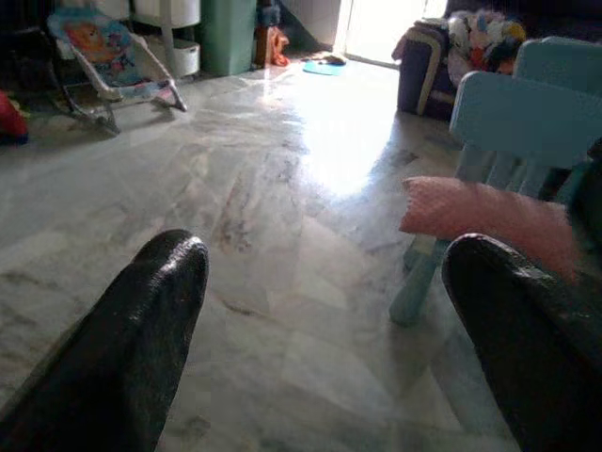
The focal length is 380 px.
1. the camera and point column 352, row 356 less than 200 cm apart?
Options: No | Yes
Yes
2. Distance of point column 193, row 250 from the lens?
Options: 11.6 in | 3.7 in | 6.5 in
3.7 in
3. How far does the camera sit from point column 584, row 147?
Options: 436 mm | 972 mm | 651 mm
972 mm
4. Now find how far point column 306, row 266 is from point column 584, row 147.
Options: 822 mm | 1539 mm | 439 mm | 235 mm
822 mm
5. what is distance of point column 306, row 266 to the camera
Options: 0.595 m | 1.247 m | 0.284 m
1.247 m
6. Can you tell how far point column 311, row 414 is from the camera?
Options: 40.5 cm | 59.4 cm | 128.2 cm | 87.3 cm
87.3 cm
